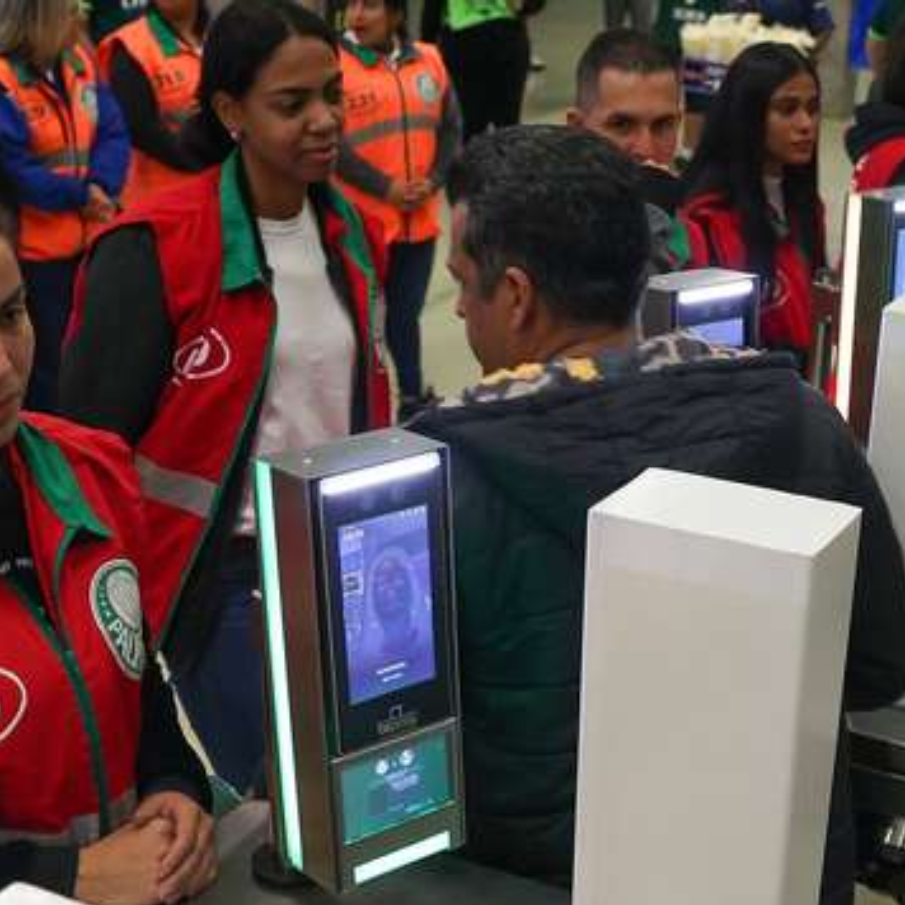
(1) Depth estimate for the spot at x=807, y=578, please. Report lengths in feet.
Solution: 7.0
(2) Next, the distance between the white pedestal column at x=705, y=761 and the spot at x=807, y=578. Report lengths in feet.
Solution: 0.7
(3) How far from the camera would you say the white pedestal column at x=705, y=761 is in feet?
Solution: 7.3
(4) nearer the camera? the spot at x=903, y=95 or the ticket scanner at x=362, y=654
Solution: ticket scanner at x=362, y=654
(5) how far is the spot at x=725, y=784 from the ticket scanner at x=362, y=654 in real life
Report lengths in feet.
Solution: 1.2
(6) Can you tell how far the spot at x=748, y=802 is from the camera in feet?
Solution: 7.3
